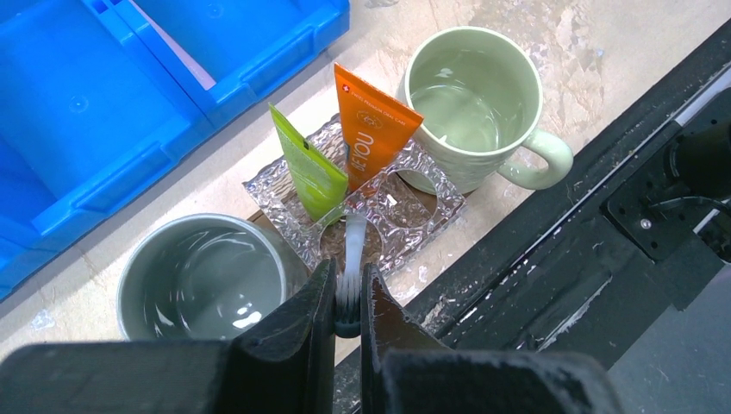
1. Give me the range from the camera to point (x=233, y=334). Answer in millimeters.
It's 268 mm away.
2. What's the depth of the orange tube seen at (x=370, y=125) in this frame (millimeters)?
Roughly 186 mm from the viewpoint.
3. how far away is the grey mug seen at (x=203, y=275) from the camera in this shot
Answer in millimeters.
271 mm, roughly.
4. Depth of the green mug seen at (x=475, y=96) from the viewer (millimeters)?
Close to 311 mm.
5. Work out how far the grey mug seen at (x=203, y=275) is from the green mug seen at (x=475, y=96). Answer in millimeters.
Around 258 mm, point to point.
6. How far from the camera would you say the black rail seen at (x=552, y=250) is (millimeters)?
Looks like 334 mm.
